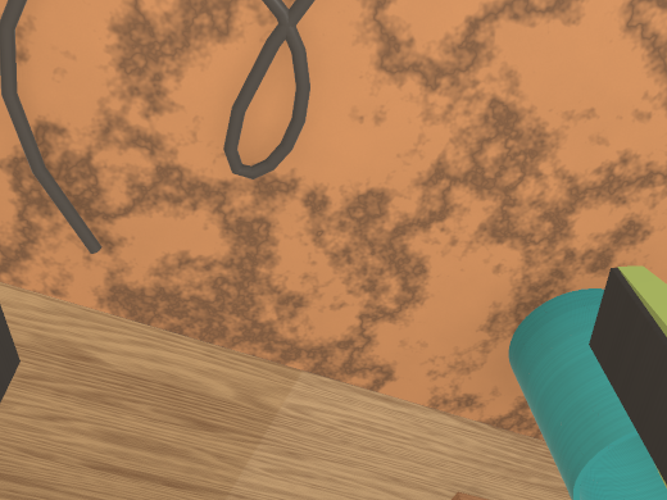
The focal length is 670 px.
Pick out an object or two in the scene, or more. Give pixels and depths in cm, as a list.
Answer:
- mug (586, 418): 31.3 cm

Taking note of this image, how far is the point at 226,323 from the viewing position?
0.360 meters

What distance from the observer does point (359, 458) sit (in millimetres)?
1782

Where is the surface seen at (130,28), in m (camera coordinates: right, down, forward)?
(-0.083, -0.091, 0.271)

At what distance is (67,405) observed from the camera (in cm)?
157.9

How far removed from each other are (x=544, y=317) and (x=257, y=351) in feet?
0.520

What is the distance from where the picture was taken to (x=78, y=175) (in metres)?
0.304

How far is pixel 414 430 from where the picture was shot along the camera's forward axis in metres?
1.741

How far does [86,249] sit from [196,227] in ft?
0.184

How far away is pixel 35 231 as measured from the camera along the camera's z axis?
1.043ft

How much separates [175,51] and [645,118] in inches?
8.51

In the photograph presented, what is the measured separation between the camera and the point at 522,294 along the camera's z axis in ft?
1.210

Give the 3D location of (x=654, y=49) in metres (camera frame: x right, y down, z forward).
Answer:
(0.140, -0.088, 0.300)

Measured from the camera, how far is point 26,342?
146.4 centimetres

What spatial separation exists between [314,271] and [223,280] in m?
0.047
